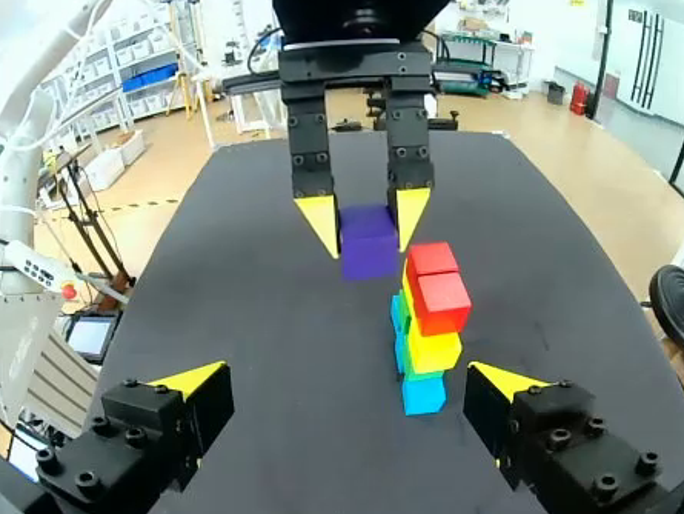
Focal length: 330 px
### Please compare pixel (458, 385) and pixel (132, 66) and say which is nearer to the camera.
Closer: pixel (458, 385)

### If I drew a straight line from pixel (188, 174) to pixel (458, 385), how long would it be? In m, please.
Straight line: 2.53 meters.

### Measure pixel (451, 16) to pixel (302, 145), straight line. In m, please.
That's roughly 4.72 meters.

### Need depth of pixel (475, 345) from the camera. In m, please.
Depth: 0.30 meters.

